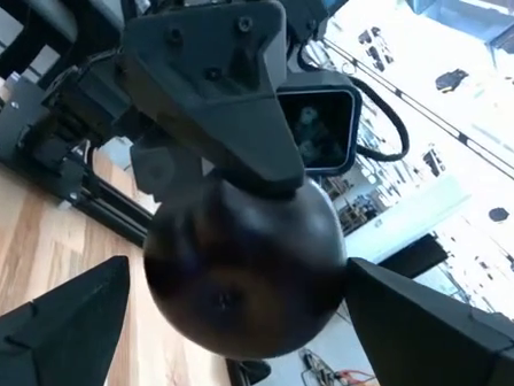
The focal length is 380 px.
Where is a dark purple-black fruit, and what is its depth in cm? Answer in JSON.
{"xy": [243, 270], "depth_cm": 9.2}
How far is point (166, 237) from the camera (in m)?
0.099
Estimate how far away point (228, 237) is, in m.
0.092
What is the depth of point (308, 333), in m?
0.097
